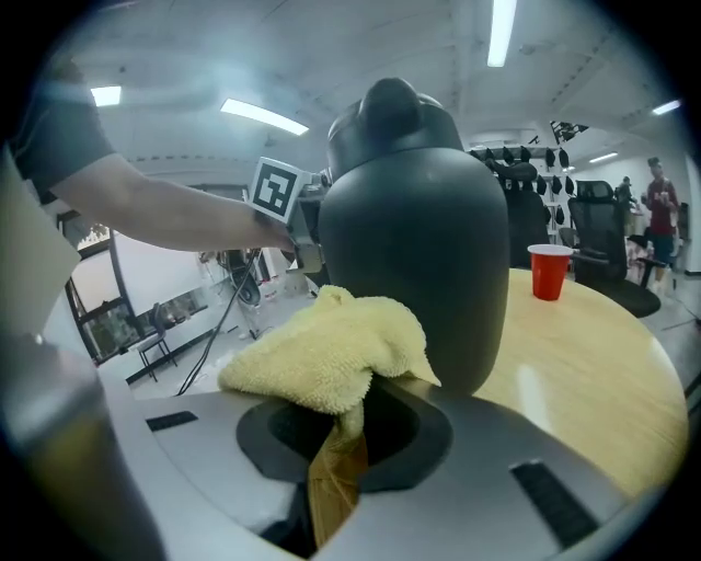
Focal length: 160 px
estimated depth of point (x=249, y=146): 2.08 metres.
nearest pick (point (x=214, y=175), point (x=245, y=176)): Point (x=214, y=175).
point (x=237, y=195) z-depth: 2.79 metres.
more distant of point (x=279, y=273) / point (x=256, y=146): Point (x=279, y=273).
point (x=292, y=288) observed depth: 3.33 metres.
